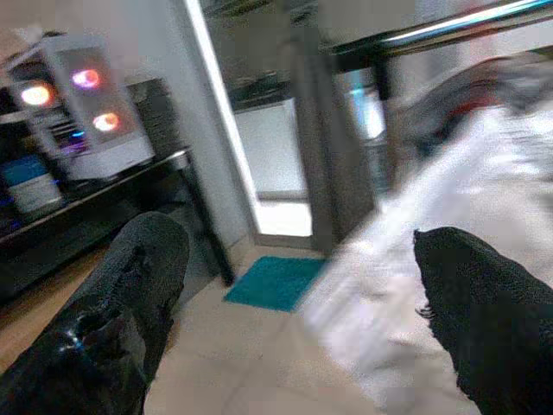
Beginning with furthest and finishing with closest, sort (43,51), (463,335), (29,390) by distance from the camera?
1. (43,51)
2. (463,335)
3. (29,390)

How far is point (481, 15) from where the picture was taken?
24.1 centimetres

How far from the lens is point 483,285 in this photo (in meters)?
0.073

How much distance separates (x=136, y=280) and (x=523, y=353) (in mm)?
75

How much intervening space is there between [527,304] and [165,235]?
7.8 centimetres

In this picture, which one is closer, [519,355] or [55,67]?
[519,355]

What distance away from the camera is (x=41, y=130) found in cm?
107.6

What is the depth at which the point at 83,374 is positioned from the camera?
6.0cm

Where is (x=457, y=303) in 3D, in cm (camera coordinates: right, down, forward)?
(4.3, 2.4, 8.1)

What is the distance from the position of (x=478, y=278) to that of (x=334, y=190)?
111.9 centimetres

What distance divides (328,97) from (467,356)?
1064 millimetres

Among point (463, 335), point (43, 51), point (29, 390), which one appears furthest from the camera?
point (43, 51)

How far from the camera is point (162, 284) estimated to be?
77mm

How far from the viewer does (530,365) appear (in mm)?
62

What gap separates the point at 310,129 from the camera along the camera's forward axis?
1.129 m

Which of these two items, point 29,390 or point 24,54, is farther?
point 24,54

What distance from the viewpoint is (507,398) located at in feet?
0.221

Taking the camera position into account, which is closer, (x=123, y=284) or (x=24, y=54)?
(x=123, y=284)

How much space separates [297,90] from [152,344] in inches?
43.50

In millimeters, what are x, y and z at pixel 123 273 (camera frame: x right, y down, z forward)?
(-31, 14, 69)

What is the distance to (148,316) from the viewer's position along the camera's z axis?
70 millimetres

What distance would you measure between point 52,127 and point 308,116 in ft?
2.672

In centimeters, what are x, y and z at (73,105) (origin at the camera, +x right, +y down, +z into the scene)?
(-57.9, -27.8, 98.3)
